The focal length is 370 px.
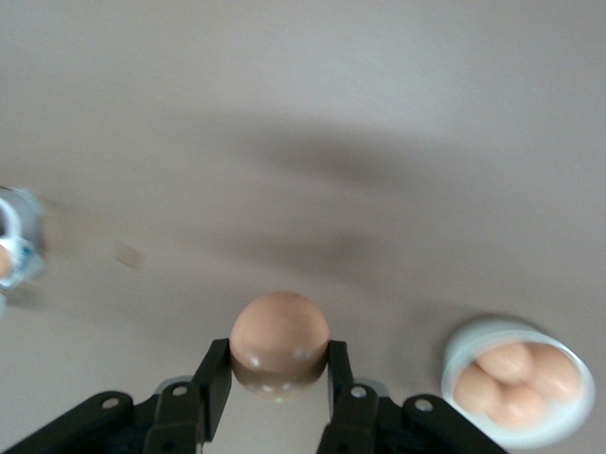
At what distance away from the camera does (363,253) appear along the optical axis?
348 mm

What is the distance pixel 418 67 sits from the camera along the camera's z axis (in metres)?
0.29

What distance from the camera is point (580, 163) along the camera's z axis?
300 mm

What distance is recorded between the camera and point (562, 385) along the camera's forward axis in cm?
30.7

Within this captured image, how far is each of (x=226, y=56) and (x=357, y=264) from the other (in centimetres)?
21.9

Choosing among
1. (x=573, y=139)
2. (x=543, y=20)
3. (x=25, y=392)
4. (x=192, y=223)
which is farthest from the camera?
(x=25, y=392)

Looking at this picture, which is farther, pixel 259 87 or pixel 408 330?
pixel 408 330

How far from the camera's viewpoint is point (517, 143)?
0.990 ft

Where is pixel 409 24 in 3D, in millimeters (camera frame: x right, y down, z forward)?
(82, -161, 286)

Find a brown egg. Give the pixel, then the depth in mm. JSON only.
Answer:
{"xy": [280, 345], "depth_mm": 141}

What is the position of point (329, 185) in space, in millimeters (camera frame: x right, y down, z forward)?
(21, -39, 332)

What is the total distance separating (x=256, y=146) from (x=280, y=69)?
0.07 meters

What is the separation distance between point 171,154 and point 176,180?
0.02 metres

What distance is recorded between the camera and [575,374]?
30.6cm

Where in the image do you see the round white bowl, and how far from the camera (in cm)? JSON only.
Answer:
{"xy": [515, 381], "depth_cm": 33.4}

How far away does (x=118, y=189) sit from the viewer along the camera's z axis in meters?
0.36

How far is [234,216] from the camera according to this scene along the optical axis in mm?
353

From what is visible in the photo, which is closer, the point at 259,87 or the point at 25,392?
the point at 259,87

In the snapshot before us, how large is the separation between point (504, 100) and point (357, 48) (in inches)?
4.95
